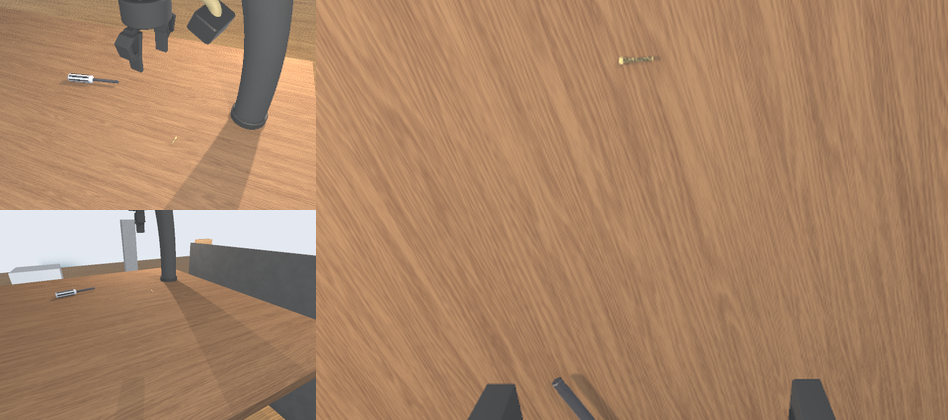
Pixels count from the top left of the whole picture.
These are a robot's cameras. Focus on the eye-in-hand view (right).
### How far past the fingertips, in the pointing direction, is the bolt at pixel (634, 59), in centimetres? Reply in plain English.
Along where the gripper points, the separation between its tips and the bolt at pixel (634, 59) is 23.5 centimetres.

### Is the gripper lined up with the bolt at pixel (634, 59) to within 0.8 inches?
No.

